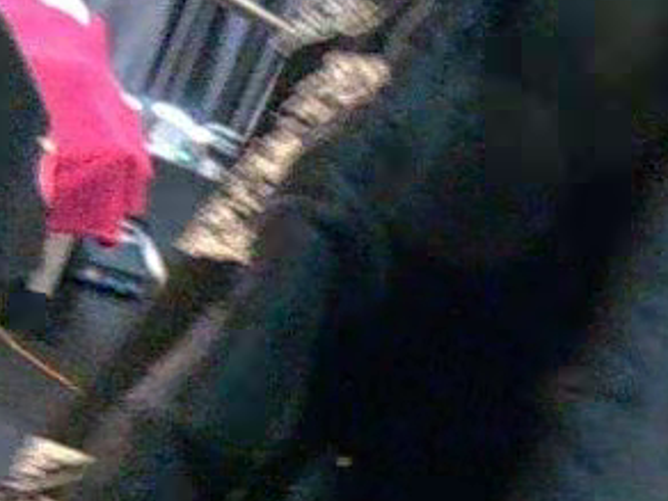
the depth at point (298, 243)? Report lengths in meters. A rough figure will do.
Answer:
Approximately 0.08 meters.
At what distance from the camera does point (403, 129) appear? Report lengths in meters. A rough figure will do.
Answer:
Approximately 0.09 meters.
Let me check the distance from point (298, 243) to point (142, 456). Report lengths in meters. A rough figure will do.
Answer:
Approximately 0.02 meters.
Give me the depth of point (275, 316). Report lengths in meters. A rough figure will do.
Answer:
Approximately 0.08 meters.
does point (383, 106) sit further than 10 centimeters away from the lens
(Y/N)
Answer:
N.
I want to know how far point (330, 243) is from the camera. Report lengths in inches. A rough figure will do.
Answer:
Approximately 3 inches.
